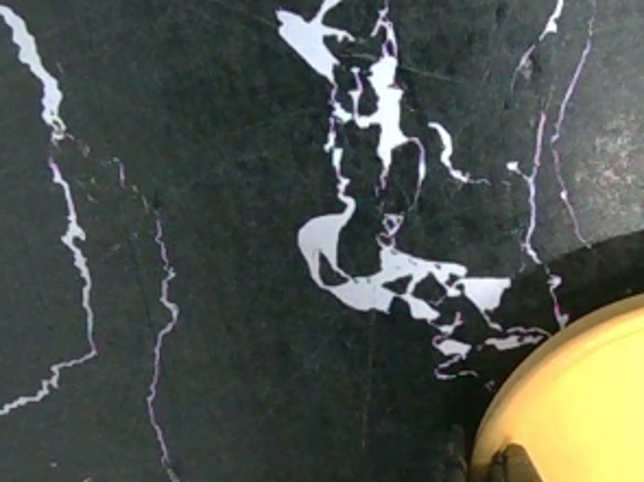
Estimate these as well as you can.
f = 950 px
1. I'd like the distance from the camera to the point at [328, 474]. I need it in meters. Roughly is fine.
about 0.15 meters
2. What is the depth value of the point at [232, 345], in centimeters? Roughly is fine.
about 15 centimeters
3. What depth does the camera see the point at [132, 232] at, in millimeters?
about 143 millimeters
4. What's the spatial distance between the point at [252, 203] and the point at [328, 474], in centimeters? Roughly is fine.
about 5 centimeters
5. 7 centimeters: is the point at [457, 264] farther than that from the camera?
yes
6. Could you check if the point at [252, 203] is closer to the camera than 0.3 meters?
yes
